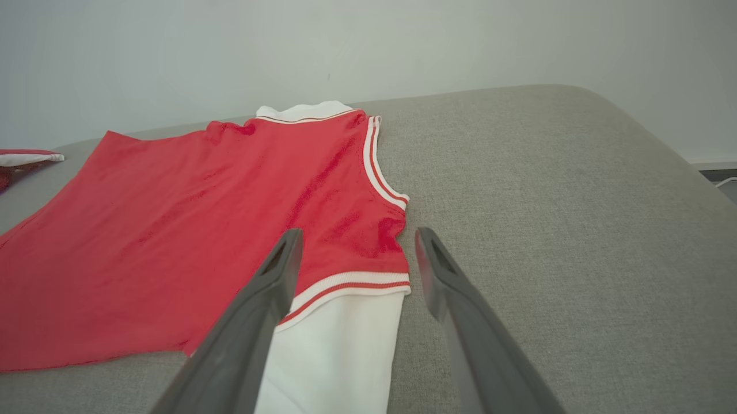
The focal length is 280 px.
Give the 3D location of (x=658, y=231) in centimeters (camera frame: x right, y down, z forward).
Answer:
(22.0, 1.9, 20.3)

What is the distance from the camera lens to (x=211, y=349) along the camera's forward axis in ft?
0.198

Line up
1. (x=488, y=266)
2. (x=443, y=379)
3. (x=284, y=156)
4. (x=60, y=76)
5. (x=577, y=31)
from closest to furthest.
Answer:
1. (x=443, y=379)
2. (x=488, y=266)
3. (x=284, y=156)
4. (x=577, y=31)
5. (x=60, y=76)

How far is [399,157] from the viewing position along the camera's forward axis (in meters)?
0.294

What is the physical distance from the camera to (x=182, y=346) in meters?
0.188

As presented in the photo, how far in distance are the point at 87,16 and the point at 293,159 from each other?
59.4 centimetres

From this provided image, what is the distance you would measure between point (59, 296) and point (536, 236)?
39.7cm

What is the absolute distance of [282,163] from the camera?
0.308 meters

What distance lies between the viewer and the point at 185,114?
64.1 cm

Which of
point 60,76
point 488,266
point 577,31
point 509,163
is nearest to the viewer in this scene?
point 488,266

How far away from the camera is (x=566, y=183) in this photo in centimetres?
24.6

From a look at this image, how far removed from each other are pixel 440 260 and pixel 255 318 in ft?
0.186

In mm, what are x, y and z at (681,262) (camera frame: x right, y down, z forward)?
(217, 39, 184)

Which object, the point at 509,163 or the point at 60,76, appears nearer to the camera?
the point at 509,163

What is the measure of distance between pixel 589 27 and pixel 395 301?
589 millimetres

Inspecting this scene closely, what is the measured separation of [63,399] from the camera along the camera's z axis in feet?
0.605

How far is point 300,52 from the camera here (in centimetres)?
53.3

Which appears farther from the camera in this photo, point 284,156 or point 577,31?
point 577,31

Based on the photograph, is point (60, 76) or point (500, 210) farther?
point (60, 76)

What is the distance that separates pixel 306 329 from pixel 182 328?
0.095 meters

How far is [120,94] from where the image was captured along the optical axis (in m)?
0.618

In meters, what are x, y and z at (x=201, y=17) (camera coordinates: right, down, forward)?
(-0.302, -0.346, 0.504)

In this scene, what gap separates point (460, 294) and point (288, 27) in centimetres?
57.8
